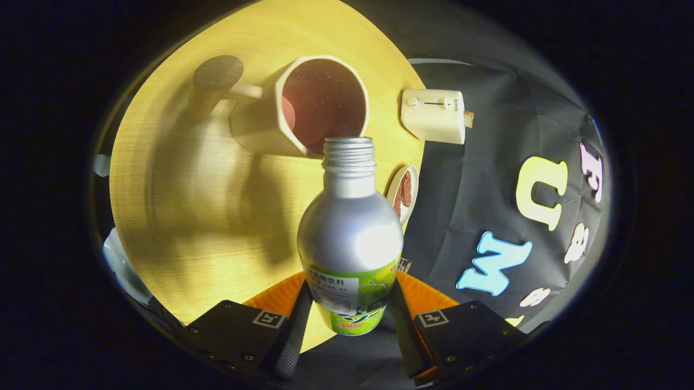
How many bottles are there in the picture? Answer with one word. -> One
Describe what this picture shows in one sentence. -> A gripper with orange and black fingers holds a silver and green bottle above a round wooden surface with a pinkish-cream container on it, while colourful letters lie on dark cloth to the right.
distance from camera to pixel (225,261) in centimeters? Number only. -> 16.4
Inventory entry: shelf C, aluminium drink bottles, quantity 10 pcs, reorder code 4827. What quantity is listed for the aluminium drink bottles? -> 10 pcs
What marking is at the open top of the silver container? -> It has screw-thread ridges running around its neck.
